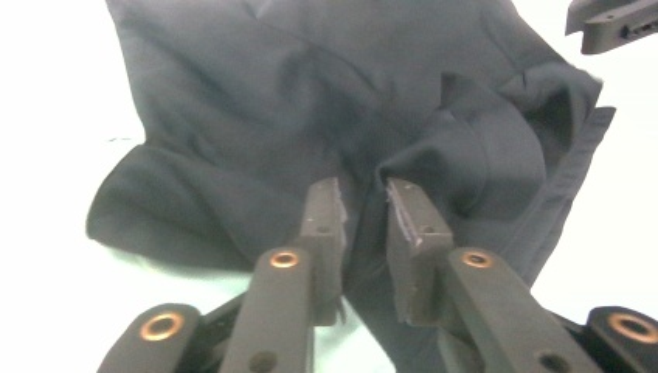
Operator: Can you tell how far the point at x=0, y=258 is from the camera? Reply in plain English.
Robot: Its depth is about 0.129 m.
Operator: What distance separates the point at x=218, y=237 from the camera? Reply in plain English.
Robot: About 0.102 m from the camera.
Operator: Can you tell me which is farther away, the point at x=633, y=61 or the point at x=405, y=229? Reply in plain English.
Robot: Probably the point at x=633, y=61.
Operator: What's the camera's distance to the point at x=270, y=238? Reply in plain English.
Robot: Close to 0.101 m.
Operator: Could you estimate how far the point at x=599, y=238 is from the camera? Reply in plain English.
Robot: It's about 0.198 m away.
